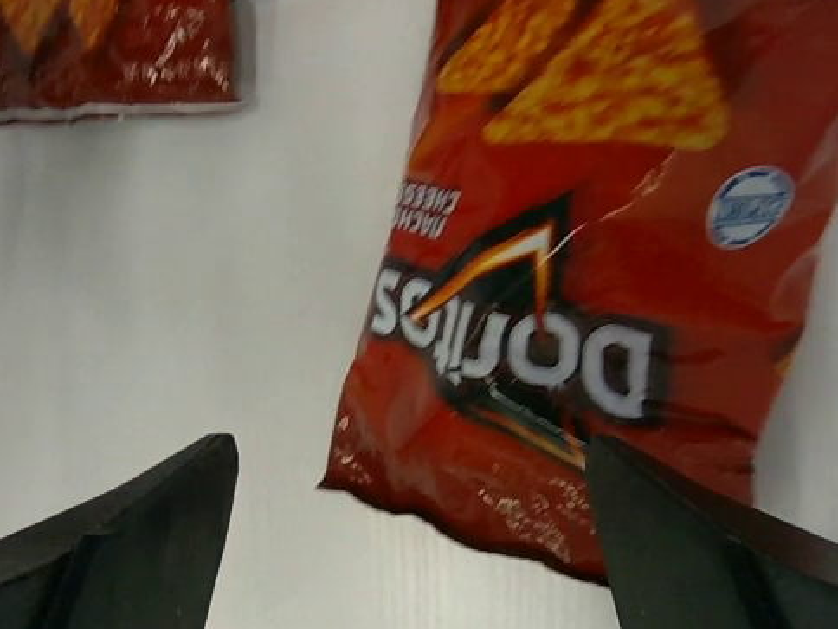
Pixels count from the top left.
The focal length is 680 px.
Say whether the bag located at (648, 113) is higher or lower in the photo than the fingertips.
higher
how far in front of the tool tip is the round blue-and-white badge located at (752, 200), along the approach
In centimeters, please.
approximately 6.8 centimeters
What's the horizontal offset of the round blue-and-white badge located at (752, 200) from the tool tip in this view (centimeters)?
right: 9.2 centimeters
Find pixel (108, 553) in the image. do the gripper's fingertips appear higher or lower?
higher
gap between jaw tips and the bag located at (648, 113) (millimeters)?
approximately 116 millimeters
